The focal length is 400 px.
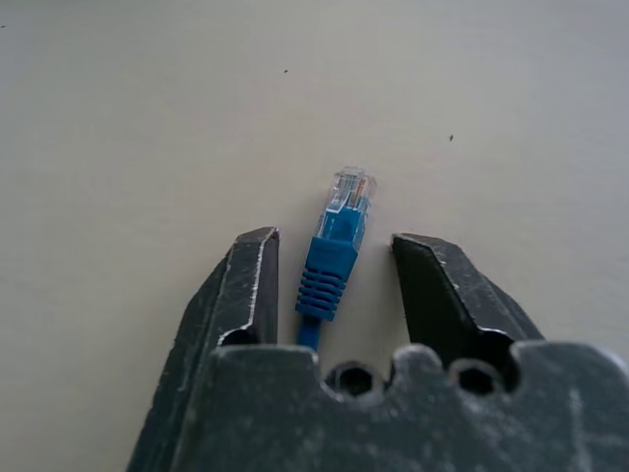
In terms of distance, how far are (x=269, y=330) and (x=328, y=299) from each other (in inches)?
1.20

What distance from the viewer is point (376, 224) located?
0.112 meters

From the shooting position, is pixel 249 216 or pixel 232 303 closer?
pixel 232 303

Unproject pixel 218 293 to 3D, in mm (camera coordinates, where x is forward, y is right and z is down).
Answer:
(69, -17, 10)

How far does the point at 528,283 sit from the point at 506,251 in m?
0.010

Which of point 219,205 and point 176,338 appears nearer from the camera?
point 176,338

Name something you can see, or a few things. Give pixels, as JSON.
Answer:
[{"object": "blue cable", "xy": [333, 257]}]

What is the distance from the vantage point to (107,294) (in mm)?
105

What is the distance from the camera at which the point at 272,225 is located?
11.1 centimetres

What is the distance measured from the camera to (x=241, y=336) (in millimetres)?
62

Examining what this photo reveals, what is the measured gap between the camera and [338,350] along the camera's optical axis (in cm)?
10.0

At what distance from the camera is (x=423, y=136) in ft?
0.415

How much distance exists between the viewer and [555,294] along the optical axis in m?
0.105

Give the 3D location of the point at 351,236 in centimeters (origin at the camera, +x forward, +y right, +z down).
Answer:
(10.8, 1.0, 0.0)

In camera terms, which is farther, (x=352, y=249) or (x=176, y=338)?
(x=352, y=249)

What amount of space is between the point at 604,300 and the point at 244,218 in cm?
10.0

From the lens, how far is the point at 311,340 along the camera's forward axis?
10.3 cm
